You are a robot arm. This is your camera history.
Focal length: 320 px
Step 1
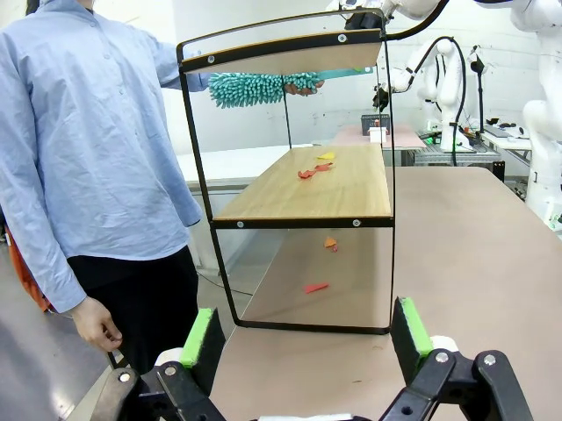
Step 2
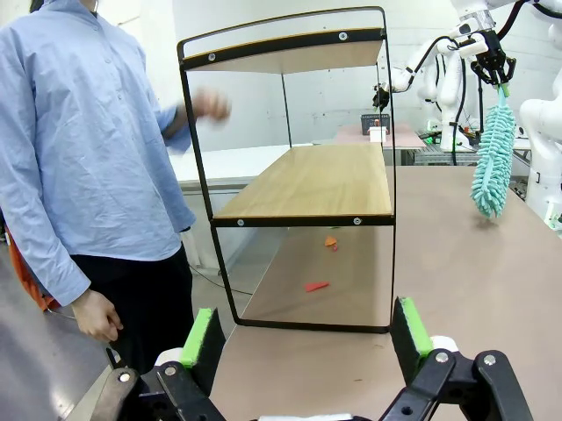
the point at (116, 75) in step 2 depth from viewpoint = 50.3 centimeters
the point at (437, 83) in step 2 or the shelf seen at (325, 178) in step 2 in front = The shelf seen at (325, 178) in step 2
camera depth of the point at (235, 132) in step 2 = 240.1 centimeters
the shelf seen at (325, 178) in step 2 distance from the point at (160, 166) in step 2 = 40.0 centimeters
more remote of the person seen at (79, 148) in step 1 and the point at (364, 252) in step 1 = The point at (364, 252) in step 1
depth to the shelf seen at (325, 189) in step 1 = 40.1 centimeters
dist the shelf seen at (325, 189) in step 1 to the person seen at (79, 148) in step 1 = 38.9 centimeters
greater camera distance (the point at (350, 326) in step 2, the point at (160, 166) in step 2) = The point at (160, 166) in step 2
